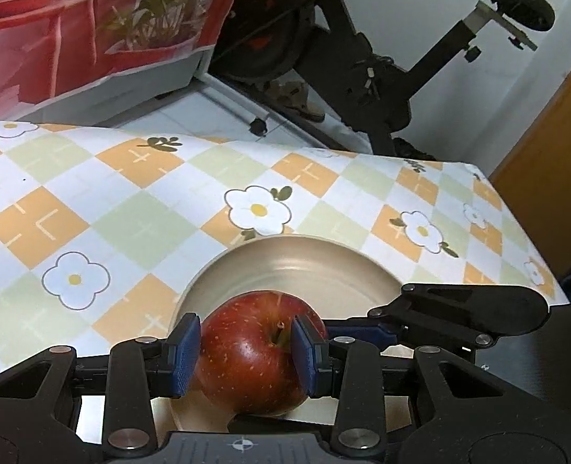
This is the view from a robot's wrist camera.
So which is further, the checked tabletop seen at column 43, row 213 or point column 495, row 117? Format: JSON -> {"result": "point column 495, row 117"}
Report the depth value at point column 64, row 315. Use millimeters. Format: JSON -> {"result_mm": 202}
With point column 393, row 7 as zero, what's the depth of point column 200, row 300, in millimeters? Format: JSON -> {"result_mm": -947}
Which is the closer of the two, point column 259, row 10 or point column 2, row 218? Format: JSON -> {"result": "point column 2, row 218"}
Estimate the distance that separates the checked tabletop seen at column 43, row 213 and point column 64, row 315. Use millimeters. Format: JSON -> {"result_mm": 84}
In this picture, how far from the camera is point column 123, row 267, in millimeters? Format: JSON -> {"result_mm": 240}
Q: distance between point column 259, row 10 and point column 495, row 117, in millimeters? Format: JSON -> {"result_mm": 901}
